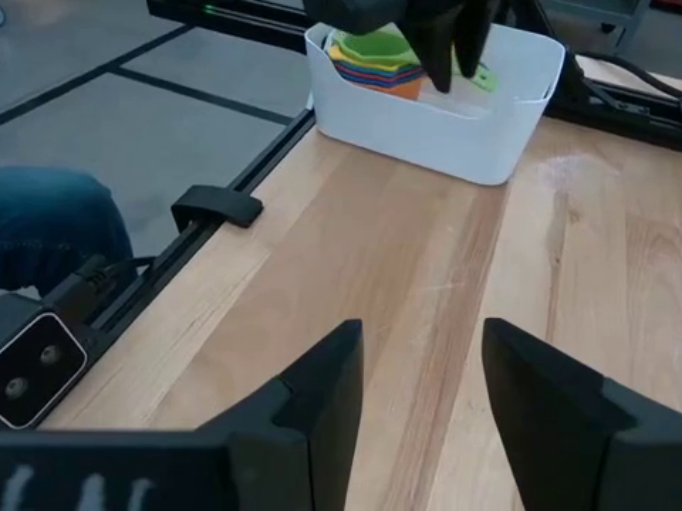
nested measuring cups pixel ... (378, 64)
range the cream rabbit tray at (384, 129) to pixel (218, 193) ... Cream rabbit tray not visible.
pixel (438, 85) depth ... 31 centimeters.
